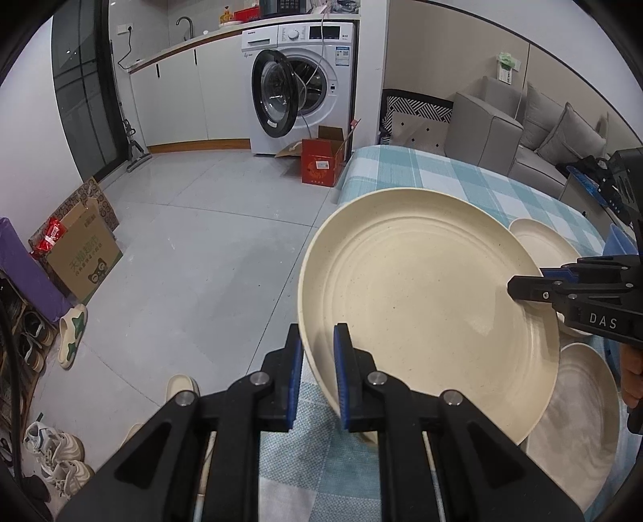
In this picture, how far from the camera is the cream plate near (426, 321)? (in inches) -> 5.7 inches
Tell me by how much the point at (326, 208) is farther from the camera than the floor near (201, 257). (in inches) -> 7.9 inches
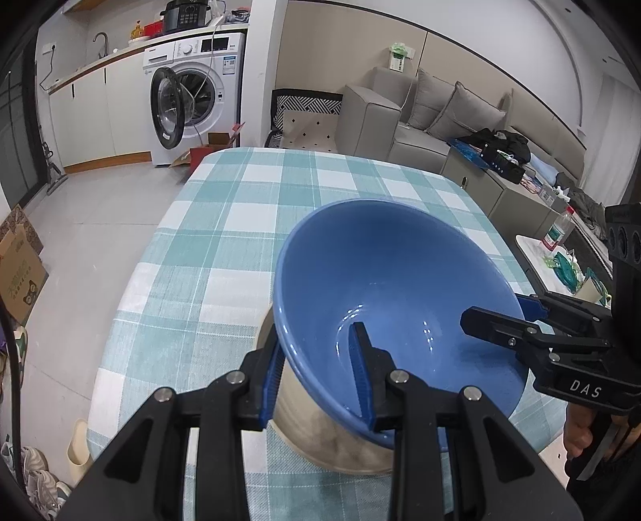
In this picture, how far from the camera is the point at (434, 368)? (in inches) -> 6.4 inches
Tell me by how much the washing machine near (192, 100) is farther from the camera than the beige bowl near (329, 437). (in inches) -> 28.9 inches
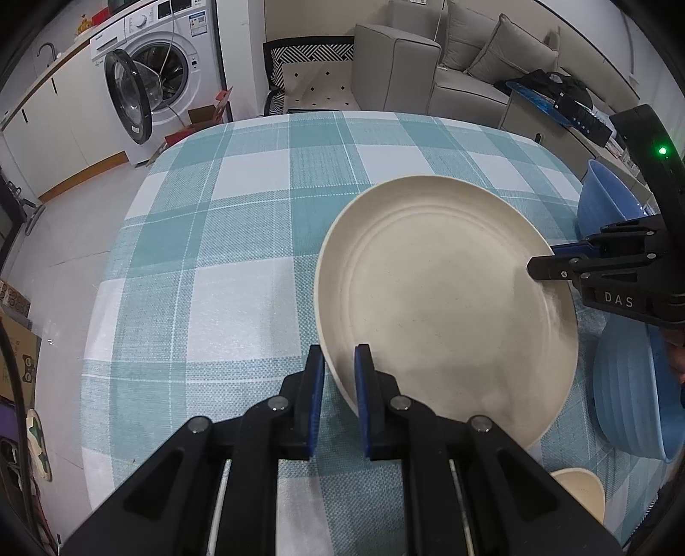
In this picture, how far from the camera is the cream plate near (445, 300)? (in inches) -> 6.4 inches
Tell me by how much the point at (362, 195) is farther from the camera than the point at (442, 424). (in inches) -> 3.6 inches
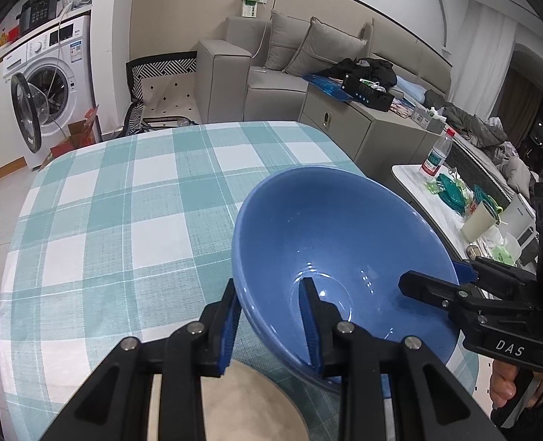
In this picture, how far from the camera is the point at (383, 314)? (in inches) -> 6.3 inches
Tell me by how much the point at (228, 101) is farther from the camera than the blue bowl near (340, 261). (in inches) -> 30.9 inches
